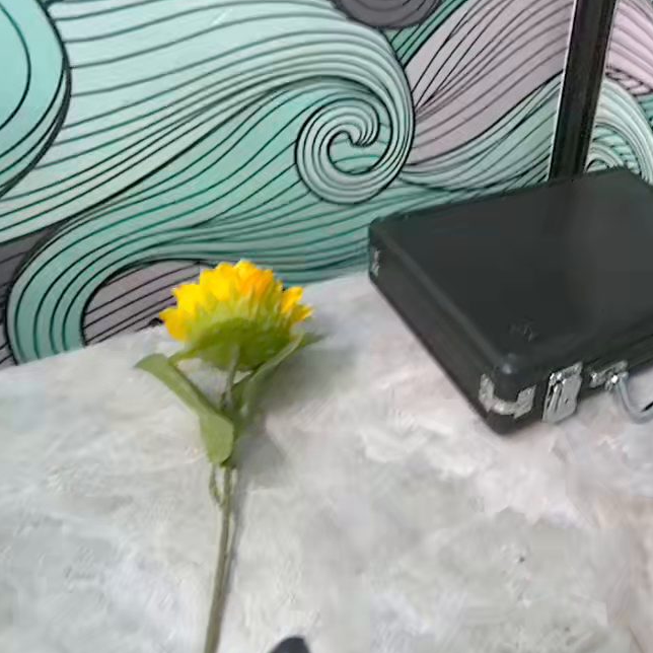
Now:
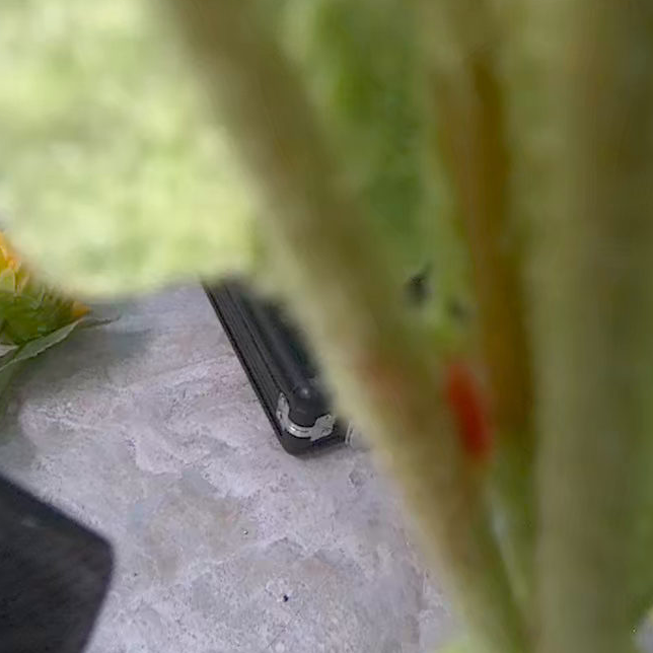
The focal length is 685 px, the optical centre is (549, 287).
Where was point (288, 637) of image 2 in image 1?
[532, 592]
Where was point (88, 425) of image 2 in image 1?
[321, 428]
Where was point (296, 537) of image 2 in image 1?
[518, 506]
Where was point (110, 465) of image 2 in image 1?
[346, 459]
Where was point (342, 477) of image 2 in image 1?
[545, 451]
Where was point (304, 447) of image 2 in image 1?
[508, 427]
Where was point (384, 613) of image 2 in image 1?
[614, 567]
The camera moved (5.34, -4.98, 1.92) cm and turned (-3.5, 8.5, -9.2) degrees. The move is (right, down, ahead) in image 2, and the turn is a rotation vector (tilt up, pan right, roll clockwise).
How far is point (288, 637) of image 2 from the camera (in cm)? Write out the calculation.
In image 1: (532, 592)
Lens distortion: small, but non-square pixels can throw off triangulation
Estimated depth ≈ 38.8 cm
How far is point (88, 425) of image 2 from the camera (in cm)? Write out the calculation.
In image 1: (321, 428)
Lens distortion: small, but non-square pixels can throw off triangulation
Estimated depth ≈ 42.9 cm
